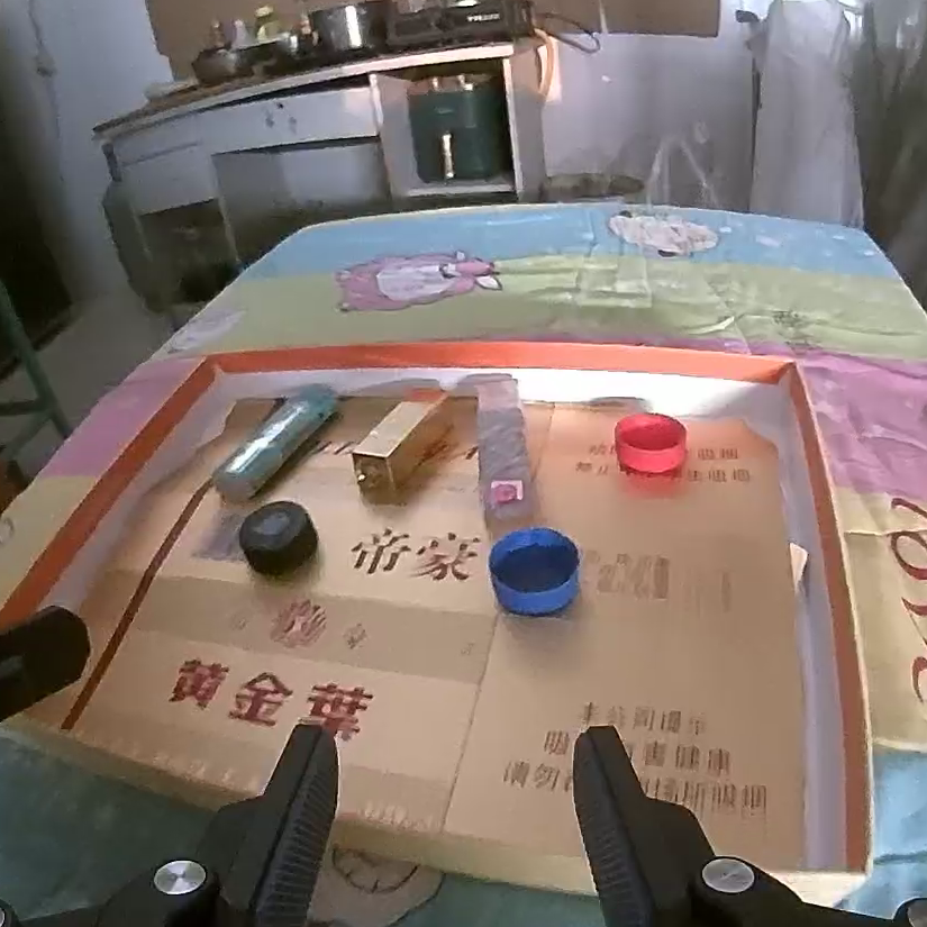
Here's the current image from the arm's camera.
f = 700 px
If an object sitting exactly at the photo's centre swapped places with the black round lid, which way would the black round lid move, left or right? right
After a 180-degree roll of the camera about its lens axis, is the black round lid pictured to the left or right of the blue cap at (x=532, y=562)? right
